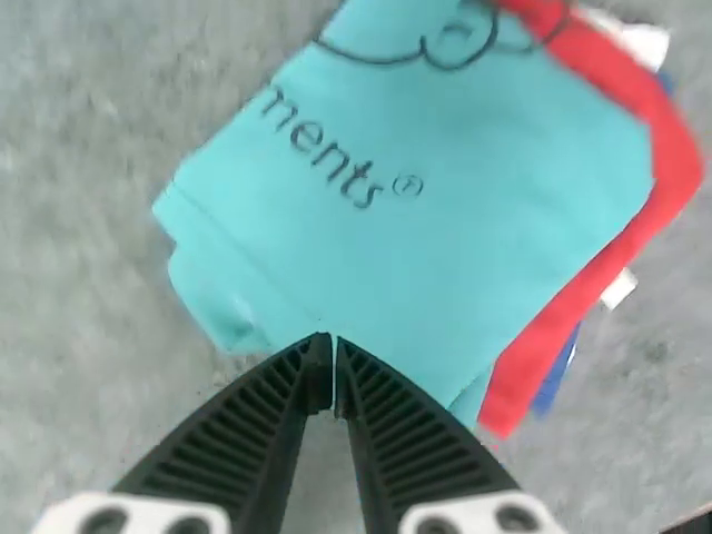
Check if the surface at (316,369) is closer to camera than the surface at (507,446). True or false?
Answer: true
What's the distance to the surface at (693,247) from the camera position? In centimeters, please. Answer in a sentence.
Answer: That's 26.4 cm.
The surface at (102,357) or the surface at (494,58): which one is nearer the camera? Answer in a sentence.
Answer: The surface at (494,58) is nearer.
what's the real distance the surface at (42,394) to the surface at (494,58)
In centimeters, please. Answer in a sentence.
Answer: It comes to 27.2 cm.
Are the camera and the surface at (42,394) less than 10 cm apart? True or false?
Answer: false
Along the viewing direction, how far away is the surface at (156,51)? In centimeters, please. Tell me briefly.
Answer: Around 23.8 cm.
